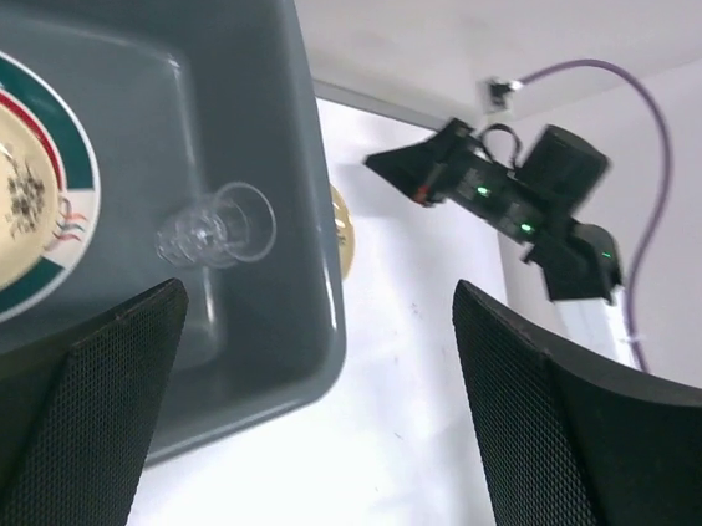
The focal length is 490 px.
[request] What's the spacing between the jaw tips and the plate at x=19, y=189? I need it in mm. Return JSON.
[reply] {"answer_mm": 292}
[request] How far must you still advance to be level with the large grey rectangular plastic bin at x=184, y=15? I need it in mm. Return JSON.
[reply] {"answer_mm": 346}
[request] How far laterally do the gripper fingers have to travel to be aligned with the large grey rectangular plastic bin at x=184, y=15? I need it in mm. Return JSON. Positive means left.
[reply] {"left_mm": 133}
